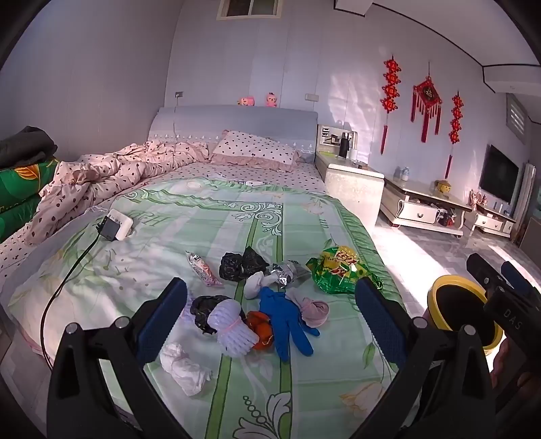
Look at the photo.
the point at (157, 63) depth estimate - 1795 millimetres
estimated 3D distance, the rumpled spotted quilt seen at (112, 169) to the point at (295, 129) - 1775 millimetres
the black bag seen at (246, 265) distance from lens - 457 millimetres
